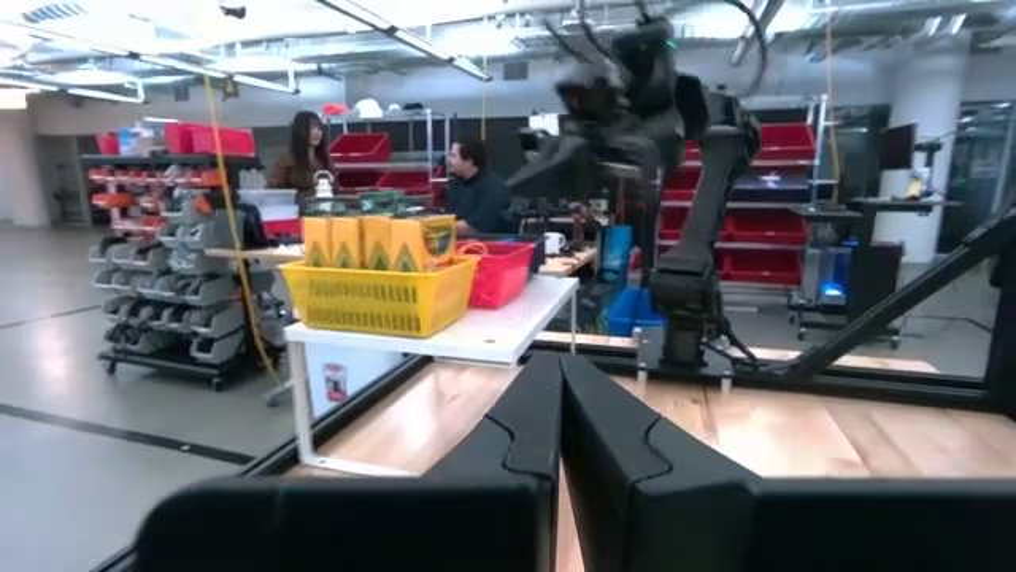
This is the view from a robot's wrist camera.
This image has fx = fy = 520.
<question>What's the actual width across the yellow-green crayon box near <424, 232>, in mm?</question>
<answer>44 mm</answer>
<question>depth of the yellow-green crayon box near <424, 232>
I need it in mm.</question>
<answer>422 mm</answer>
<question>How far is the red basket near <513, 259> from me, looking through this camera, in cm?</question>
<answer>54.3 cm</answer>
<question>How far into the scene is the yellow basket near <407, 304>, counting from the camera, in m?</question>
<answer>0.417 m</answer>
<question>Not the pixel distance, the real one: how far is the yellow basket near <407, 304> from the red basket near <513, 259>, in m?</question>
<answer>0.159 m</answer>
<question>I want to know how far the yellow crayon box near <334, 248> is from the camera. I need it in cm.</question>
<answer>44.1 cm</answer>
